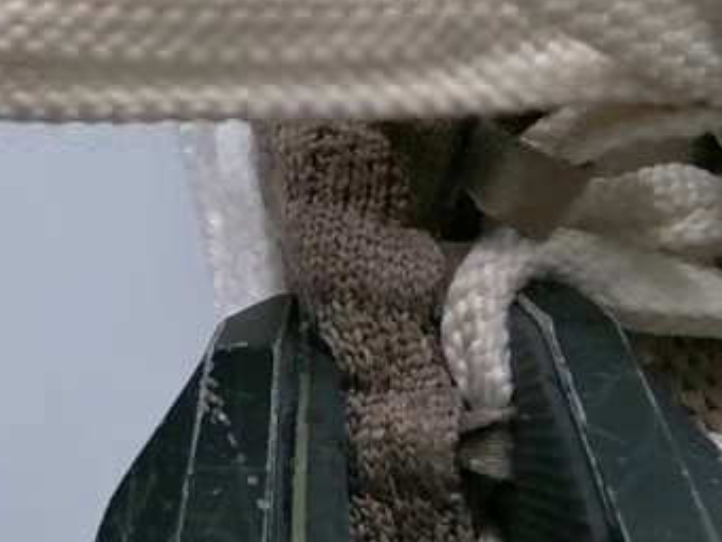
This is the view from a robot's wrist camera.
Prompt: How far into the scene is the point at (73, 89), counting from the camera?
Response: Around 0.063 m.

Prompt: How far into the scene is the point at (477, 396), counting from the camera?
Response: Around 0.083 m.

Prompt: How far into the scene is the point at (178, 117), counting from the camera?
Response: Around 0.069 m.

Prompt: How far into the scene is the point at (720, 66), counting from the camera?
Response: Around 0.073 m.

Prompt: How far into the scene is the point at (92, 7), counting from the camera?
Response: Around 0.062 m.

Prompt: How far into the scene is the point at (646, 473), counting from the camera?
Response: Around 0.066 m.

